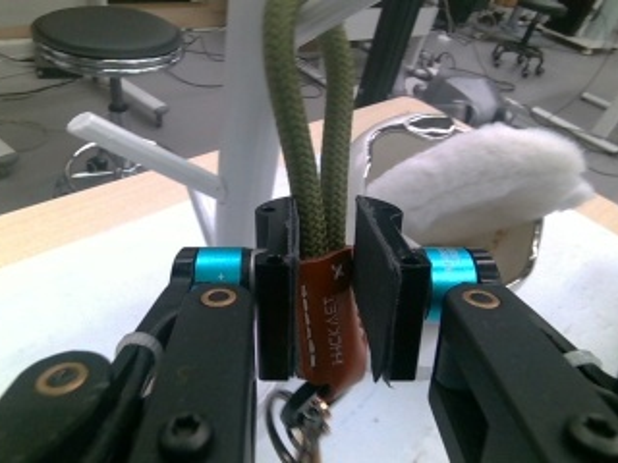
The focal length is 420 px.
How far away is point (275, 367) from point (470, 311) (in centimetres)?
4.0

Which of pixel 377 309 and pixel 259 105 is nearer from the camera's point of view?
pixel 377 309

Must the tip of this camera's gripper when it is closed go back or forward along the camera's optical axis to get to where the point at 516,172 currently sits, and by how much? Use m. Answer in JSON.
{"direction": "forward", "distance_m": 0.079}

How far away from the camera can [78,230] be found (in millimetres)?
294

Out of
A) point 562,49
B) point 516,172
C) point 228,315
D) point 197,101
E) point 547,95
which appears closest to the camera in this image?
point 228,315

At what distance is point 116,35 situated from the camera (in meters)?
0.885

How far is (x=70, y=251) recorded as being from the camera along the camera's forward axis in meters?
0.278

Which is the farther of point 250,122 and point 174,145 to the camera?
point 174,145

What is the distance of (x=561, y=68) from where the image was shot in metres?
3.435

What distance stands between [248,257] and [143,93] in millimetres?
1793

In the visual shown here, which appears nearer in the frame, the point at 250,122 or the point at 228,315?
the point at 228,315

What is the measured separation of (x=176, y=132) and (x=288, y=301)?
1.686 m

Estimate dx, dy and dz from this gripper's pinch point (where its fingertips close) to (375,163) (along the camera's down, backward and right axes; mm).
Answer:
(-47, -132, 35)

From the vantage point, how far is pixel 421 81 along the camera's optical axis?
2519 millimetres

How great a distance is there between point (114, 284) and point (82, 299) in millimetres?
21

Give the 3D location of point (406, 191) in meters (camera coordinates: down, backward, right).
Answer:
(-0.019, -0.200, 0.046)

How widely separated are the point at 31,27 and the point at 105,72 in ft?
0.619

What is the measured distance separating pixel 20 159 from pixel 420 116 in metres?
1.484

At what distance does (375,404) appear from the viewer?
24.3 cm

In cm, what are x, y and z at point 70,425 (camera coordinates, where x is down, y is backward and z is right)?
(2.3, -4.9, -2.9)

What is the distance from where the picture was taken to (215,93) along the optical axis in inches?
77.02

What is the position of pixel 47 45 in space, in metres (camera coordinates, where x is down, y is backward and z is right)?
(-0.378, -0.818, -0.531)

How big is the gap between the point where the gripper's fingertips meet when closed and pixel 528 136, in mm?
134

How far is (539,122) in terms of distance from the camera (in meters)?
2.539

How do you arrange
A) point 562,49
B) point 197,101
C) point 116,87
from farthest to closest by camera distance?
point 562,49, point 197,101, point 116,87

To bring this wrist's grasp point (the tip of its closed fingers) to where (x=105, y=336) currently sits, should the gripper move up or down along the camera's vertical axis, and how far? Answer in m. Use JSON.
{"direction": "down", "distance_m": 0.054}

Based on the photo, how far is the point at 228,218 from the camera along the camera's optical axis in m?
0.145
